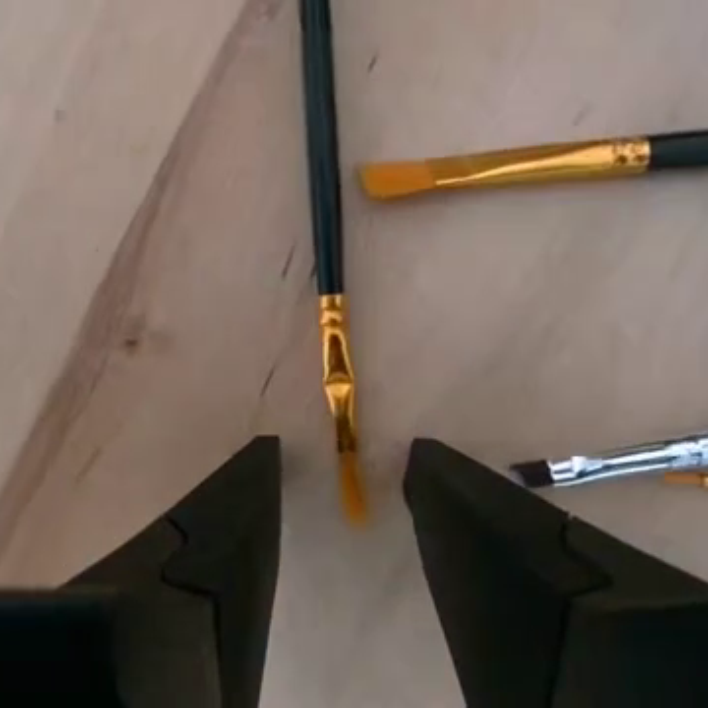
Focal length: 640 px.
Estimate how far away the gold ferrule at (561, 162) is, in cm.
9.6
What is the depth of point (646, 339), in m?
0.101
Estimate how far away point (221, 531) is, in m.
0.071
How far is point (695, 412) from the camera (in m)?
0.102
